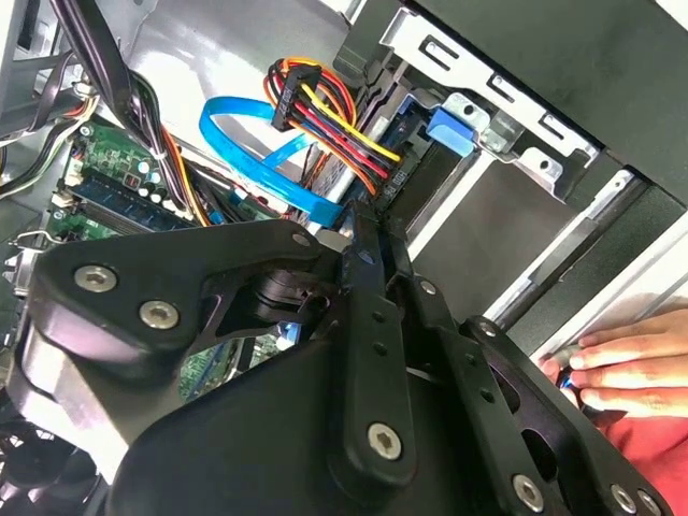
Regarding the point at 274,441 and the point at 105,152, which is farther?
the point at 105,152

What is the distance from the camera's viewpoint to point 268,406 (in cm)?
6.8

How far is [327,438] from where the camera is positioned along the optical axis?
0.216 ft

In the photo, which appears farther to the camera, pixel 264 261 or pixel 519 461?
pixel 264 261

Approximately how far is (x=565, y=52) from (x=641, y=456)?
65.6 cm

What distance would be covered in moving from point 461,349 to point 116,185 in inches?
11.36

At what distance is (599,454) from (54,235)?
359 millimetres

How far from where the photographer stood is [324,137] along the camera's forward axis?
154mm

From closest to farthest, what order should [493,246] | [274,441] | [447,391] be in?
[274,441] < [447,391] < [493,246]

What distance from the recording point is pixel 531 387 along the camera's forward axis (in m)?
0.101

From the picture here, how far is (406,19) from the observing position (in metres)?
0.123

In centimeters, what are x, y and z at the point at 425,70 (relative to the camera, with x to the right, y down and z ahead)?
(2.6, -5.7, 13.1)

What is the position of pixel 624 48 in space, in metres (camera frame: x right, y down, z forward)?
(0.082, -0.060, 0.123)

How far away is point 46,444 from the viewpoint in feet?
1.048

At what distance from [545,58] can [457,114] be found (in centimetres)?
3.2

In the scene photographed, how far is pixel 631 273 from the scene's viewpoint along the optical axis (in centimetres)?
36.9

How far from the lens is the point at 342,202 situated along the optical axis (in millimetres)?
172

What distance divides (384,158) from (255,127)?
177mm

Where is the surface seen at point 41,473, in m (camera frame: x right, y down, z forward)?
(-0.216, 0.157, 0.303)

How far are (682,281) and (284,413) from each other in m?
0.436

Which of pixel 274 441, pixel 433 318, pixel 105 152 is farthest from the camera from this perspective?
pixel 105 152

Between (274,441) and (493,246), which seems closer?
(274,441)

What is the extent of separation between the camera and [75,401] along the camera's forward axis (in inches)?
2.64
